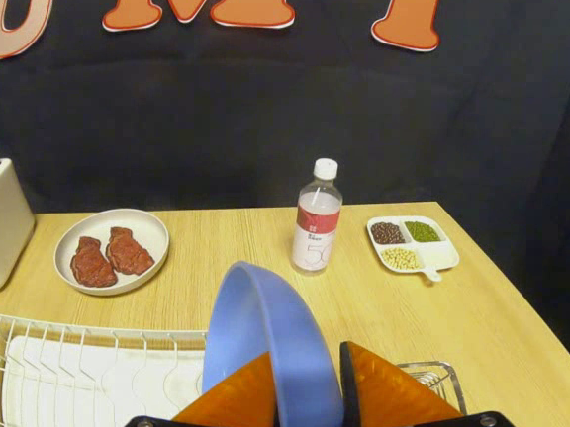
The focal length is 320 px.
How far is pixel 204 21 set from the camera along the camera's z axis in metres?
0.458

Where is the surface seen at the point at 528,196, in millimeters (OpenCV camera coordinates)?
(656, -55, 694)

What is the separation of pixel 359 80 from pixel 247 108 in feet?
0.732

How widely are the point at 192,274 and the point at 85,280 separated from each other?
0.545ft

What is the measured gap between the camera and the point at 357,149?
2.170 ft

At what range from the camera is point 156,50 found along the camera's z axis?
1.573ft

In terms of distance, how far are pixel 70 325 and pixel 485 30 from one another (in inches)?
35.96

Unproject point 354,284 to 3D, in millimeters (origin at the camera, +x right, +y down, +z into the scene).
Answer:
(102, 120, 460)

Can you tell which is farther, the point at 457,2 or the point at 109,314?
the point at 457,2

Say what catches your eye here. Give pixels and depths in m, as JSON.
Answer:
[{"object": "blue plate", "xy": [275, 359], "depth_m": 0.101}]

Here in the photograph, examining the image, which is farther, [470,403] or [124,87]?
[124,87]

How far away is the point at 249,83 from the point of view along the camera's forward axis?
54.7 cm

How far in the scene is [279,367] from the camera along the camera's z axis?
0.098 m

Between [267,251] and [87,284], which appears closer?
[87,284]

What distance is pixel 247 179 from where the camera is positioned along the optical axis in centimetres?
67.3

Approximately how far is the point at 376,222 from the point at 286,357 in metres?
0.502

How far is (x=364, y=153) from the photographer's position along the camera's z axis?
2.193ft

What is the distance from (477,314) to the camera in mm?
393
